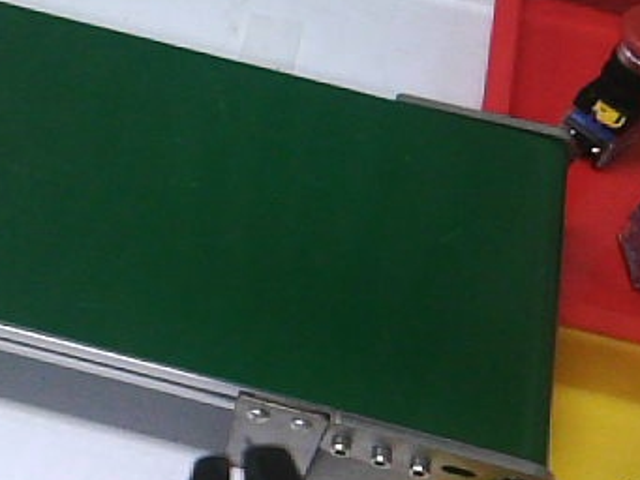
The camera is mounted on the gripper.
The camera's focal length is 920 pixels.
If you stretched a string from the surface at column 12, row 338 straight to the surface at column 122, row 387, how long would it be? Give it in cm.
7.8
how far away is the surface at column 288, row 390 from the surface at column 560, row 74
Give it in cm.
28.9
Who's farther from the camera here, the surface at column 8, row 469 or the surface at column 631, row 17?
surface at column 631, row 17
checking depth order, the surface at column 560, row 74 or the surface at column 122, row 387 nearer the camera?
surface at column 122, row 387
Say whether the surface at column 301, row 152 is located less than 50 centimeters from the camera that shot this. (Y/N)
Y.
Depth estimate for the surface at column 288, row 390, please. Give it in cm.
32.6
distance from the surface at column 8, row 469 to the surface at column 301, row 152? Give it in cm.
17.6
